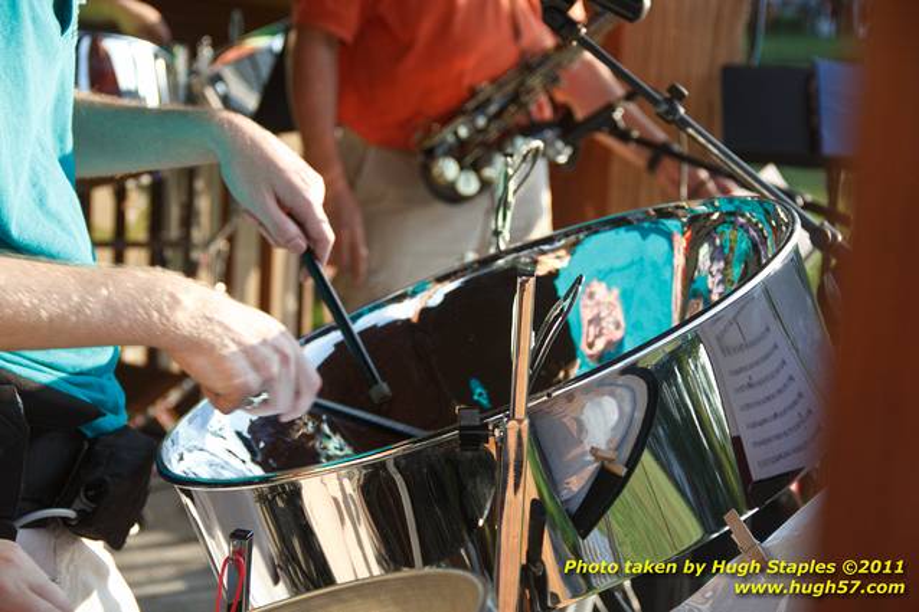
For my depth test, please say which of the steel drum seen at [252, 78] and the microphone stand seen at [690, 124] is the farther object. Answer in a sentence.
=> The more distant is the steel drum.
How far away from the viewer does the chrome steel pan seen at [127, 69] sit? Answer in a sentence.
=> It's roughly 14.1 feet from the lens.
